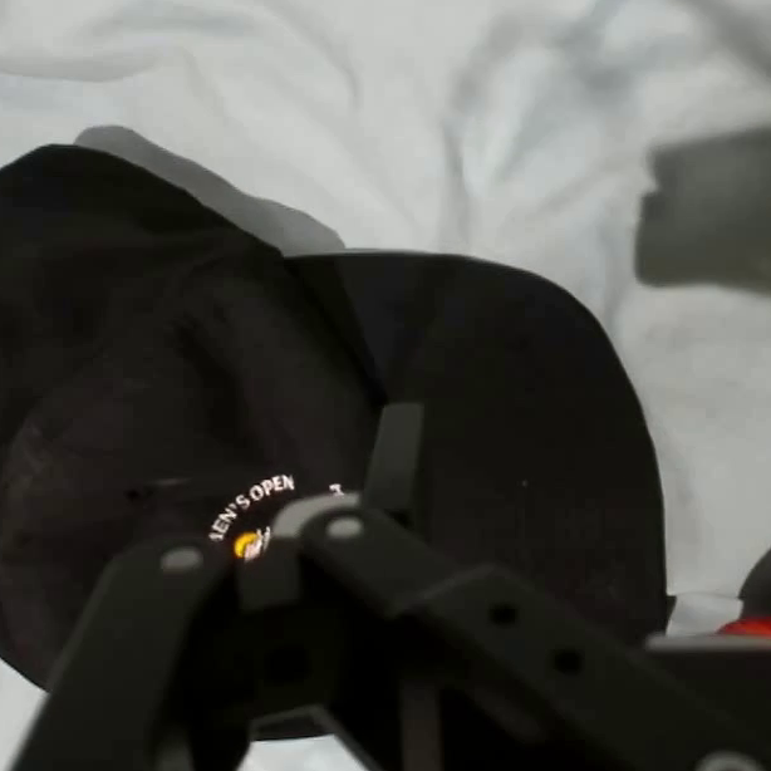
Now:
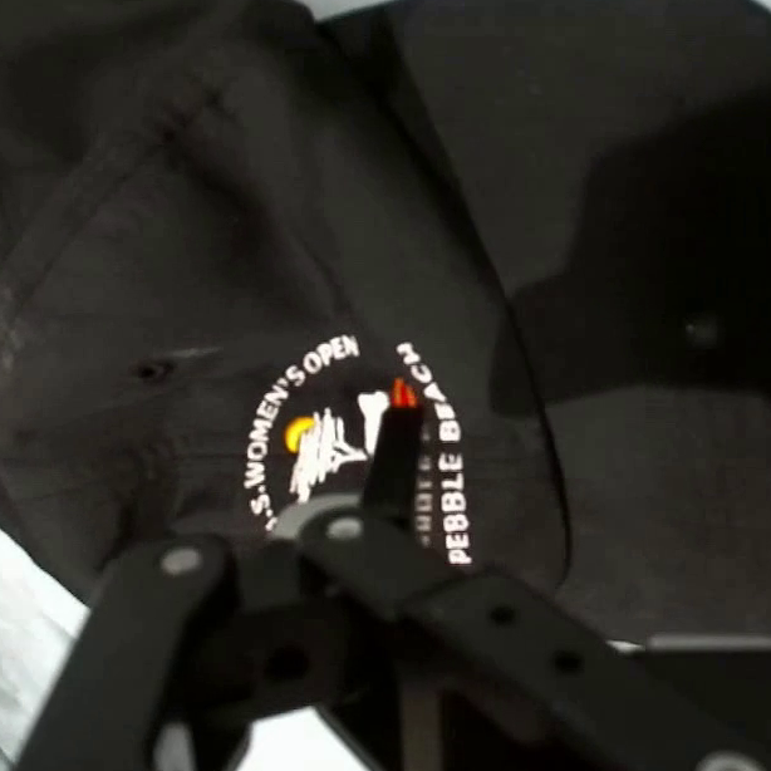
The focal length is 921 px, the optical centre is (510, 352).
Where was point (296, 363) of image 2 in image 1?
[244, 493]
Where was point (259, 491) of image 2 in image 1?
hidden
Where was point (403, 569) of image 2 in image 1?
on the gripper
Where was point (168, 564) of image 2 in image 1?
on the gripper
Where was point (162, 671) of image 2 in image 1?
on the gripper
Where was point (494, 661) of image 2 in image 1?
on the gripper
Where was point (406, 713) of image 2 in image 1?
on the gripper
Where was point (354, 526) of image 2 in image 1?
on the gripper
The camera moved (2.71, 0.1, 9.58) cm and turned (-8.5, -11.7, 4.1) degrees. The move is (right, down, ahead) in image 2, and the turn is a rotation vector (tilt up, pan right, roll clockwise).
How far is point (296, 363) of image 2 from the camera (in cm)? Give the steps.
In image 1: (244, 493)
Lens distortion: small
Without the rotation = (244, 493) rotated by (8.5, 11.7, -4.1) degrees = (446, 364)
Parallax in x = 446 - 296 = 150 px
Pixels from centre = 446 - 510 = -64 px
Depth = (focal length * move right - pixels from centre * move ahead) / parallax = (921 * 2.71 - (-64) * 9.58) / 150 = (2495.91 - (-613.12)) / 150 = 3109.03 / 150 = 20.7 cm
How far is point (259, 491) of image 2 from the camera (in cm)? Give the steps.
In image 1: hidden, so can't triangulate
Depth ~ 21.9 cm
